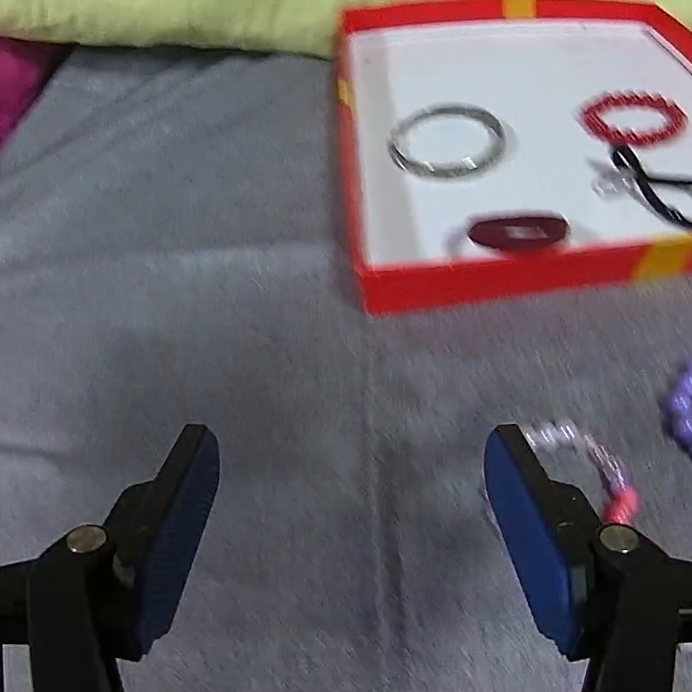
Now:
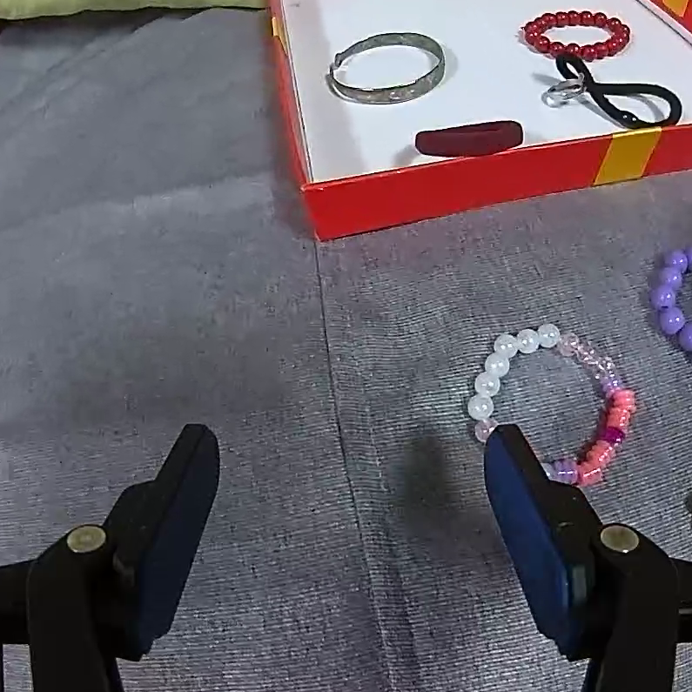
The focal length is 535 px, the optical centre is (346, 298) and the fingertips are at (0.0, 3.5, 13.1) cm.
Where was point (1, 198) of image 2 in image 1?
[67, 227]
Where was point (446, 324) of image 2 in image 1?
[476, 411]
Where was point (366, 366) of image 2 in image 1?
[399, 443]
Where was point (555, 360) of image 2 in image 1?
[570, 454]
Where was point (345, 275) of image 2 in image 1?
[390, 354]
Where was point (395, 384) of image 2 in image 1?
[424, 463]
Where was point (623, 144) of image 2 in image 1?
[663, 248]
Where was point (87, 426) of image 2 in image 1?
[140, 466]
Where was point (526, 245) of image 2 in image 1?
[559, 341]
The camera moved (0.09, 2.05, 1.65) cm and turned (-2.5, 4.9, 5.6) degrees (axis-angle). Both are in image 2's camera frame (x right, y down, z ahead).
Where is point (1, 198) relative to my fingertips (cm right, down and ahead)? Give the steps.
In image 1: (67, 227)
Lens distortion: too large to triangulate
Estimated depth ~ 25.4 cm
Right of the camera ~ -19.6 cm
Down from the camera ~ -5.7 cm
From the fingertips = (right, down, depth) - fingertips = (-19.6, -5.7, 25.4) - (0.0, 3.5, 13.1) = (-19.6, -9.2, 12.3) cm
Between the fingers? no
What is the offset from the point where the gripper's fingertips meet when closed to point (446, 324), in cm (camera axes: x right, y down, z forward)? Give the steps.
In image 1: (476, 411)
Lens distortion: too large to triangulate
Estimated depth ~ 17.8 cm
Right of the camera = (x - centre x) * depth / focal length = (446 - 346) * 17.8 / 535 = 3.3 cm
Down from the camera = (y - centre y) * depth / focal length = (324 - 298) * 17.8 / 535 = 0.9 cm
From the fingertips = (right, down, depth) - fingertips = (3.3, 0.9, 17.8) - (0.0, 3.5, 13.1) = (3.3, -2.6, 4.7) cm
Between the fingers? no
